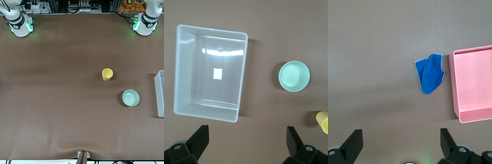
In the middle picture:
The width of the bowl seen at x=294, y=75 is 12.1 cm.
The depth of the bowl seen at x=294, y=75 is 55.5 cm.
